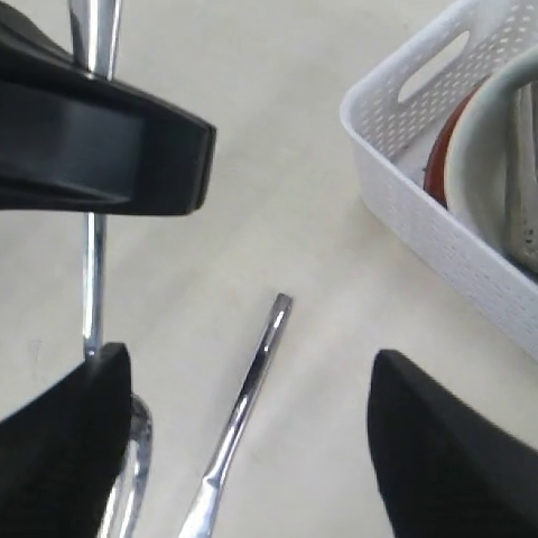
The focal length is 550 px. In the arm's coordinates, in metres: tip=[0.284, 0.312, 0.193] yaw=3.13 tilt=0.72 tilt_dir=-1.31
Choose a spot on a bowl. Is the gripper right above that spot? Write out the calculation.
Bowl: pixel (473, 146)
Going straight down, the gripper lands at: (313, 423)
Offset right in the picture ≈ 0.086 m
Offset up in the picture ≈ 0.126 m
Picture right, in the arm's axes = (cos(yaw), sin(yaw)) = (cos(3.13), sin(3.13)) = (-1.000, 0.012)
Picture up, in the arm's axes = (-sin(yaw), cos(yaw)) = (-0.012, -1.000)
Move = offset right × picture right + offset up × picture up = 0.086 × (-1.000, 0.012) + 0.126 × (-0.012, -1.000) = (-0.088, -0.125) m
Target = tip + move = (0.284, 0.312) + (-0.088, -0.125) = (0.196, 0.187) m
Length of the move = √((-0.088)² + (-0.125)²) = 0.153 m
Lined up (within 0.02 m)? 0.153 ≥ 0.02, so no
